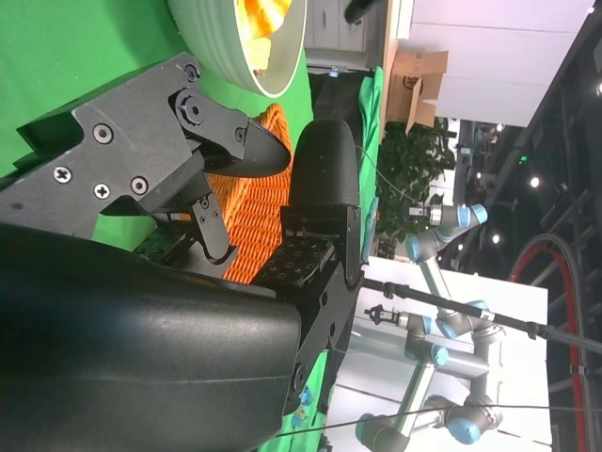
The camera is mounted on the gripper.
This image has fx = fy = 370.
### So how far away from us is the basket at (254, 217) in this picture, in meters? No need to be exact.
I'd say 0.5 m.

### So how far away from us is pixel (468, 66) in this picture, in meters? No need to be exact.
I'd say 2.4 m.

### So how far away from us is the bowl at (216, 47) in this picture, in meters? No need to be exact.
I'd say 0.3 m.

